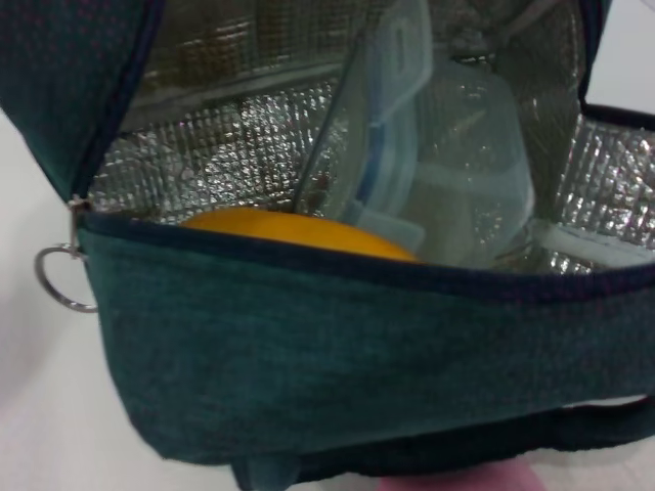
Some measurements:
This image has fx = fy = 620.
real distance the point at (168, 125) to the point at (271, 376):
0.21m
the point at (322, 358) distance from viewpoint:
0.13m
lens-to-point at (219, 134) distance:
0.32m
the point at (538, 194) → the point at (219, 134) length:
0.16m
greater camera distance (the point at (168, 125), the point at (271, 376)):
the point at (168, 125)
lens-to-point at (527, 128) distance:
0.27m
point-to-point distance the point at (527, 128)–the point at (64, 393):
0.25m
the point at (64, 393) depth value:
0.30m
